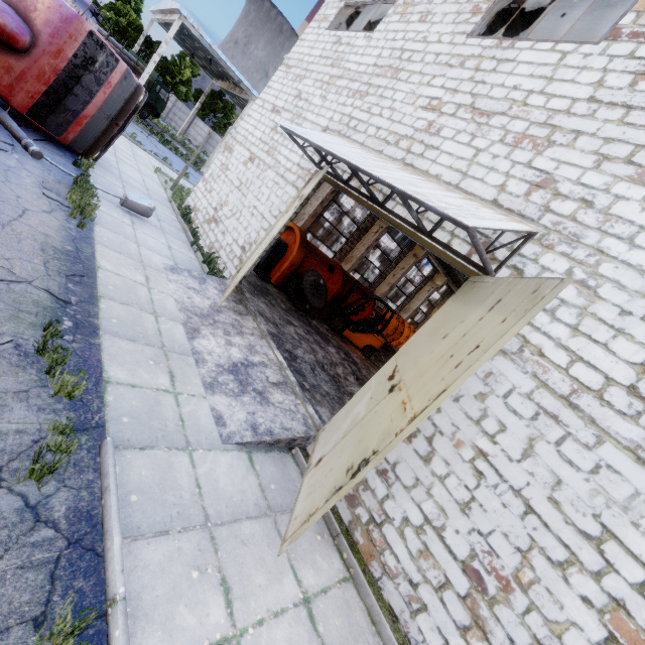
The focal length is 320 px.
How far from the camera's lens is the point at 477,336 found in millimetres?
3322

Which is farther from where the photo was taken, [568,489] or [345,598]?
[345,598]

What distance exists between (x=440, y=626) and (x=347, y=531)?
5.27ft

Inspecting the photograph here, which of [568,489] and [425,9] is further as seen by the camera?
[425,9]

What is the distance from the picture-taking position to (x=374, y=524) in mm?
4969

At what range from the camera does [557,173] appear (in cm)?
502

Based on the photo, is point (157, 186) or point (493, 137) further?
point (157, 186)

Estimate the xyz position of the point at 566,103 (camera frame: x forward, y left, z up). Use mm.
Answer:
(5289, -4008, 3595)

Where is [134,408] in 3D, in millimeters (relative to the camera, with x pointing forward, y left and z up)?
(4133, 2409, -1104)

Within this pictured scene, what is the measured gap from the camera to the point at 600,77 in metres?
5.11

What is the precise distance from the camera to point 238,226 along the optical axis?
10422 millimetres

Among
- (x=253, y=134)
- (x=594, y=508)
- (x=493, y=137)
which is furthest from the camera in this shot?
(x=253, y=134)

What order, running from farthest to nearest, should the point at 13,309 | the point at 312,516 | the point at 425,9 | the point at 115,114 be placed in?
the point at 115,114
the point at 425,9
the point at 13,309
the point at 312,516

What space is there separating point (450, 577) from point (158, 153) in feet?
81.8

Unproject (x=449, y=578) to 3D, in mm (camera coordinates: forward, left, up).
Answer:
(4191, -1657, -3333)

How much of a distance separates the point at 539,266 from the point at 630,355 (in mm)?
1583

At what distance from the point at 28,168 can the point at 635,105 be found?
37.3 ft

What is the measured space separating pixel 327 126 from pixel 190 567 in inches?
400

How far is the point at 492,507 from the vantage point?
417 centimetres

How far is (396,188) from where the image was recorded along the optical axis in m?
4.89

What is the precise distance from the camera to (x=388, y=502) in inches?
195

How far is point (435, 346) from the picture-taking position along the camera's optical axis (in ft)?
13.6

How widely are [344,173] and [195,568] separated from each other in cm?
808
